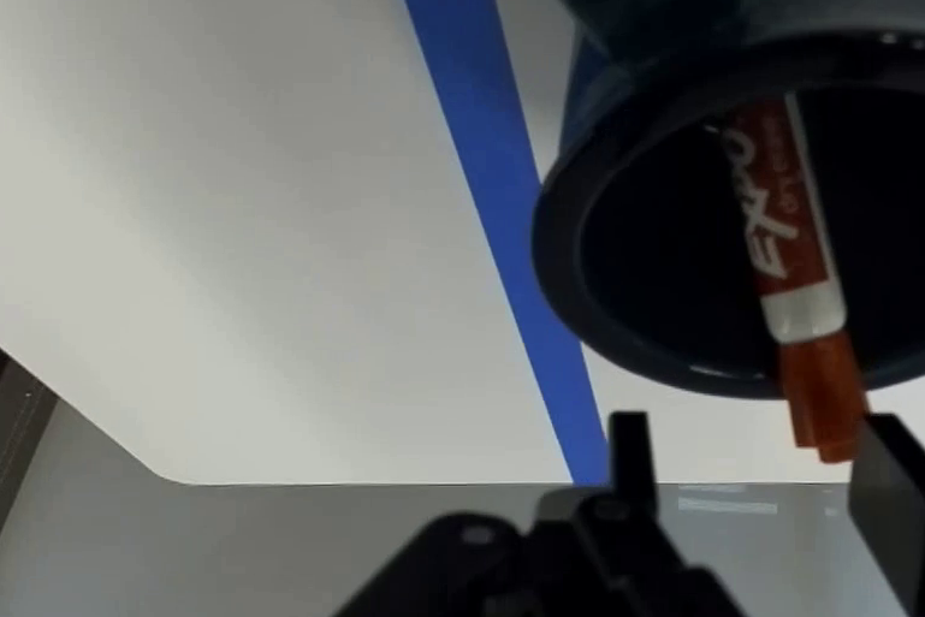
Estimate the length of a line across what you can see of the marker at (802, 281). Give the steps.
Actual size ≈ 1.7 cm
Endpoints: (758, 292), (837, 273)
Apparent size = √((837 - 758)² + (292 - 273)²) = 81 px
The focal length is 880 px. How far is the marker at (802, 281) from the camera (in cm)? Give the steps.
Depth = focal length · actual size / apparent size = 880 · 1.7 / 81 = 18.5 cm
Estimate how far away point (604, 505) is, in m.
0.126
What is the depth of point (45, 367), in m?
0.398
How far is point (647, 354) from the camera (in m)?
0.196
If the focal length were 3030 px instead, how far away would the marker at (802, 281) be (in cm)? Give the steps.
Depth = focal length · actual size / apparent size = 3030 · 1.7 / 81 = 63.6 cm
